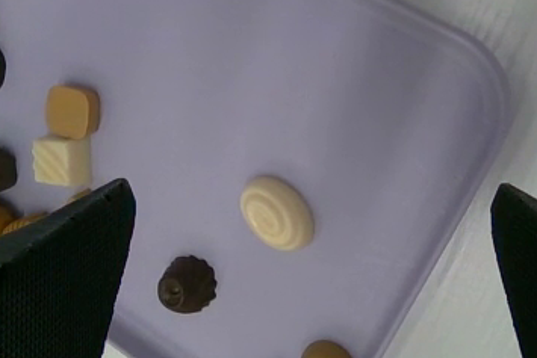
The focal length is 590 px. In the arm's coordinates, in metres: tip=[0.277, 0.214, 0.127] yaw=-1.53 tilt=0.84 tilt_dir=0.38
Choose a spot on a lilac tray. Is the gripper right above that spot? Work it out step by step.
Lilac tray: pixel (236, 61)
Spot straight below the gripper: (406, 142)
Error right in the image ≈ -0.080 m
Error up in the image ≈ 0.034 m
Image right, in the arm's axes = (cos(yaw), sin(yaw)) = (cos(-1.53), sin(-1.53)) = (0.041, -0.999)
Image up, in the arm's axes = (-sin(yaw), cos(yaw)) = (0.999, 0.041)
Move = error right × image right + error up × image up = -0.080 × (0.041, -0.999) + 0.034 × (0.999, 0.041) = (0.031, 0.081) m
New position = tip + move = (0.277, 0.214) + (0.031, 0.081) = (0.308, 0.295) m
Distance to move = √(0.031² + 0.081²) = 0.087 m
Lined up (within 0.02 m)? 0.087 ≥ 0.02, so no
